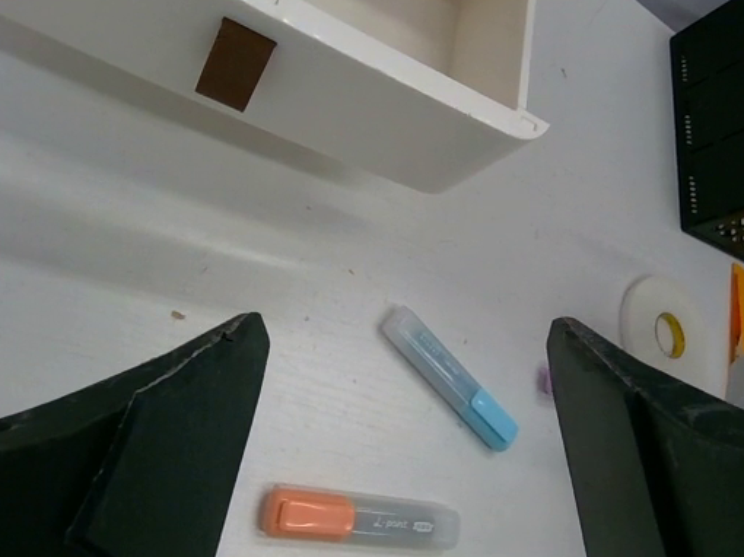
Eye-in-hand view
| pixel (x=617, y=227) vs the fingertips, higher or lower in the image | Higher. |
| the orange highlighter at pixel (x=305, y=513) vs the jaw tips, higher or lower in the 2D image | Lower. |
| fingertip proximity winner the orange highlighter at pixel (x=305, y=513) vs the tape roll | The orange highlighter. |
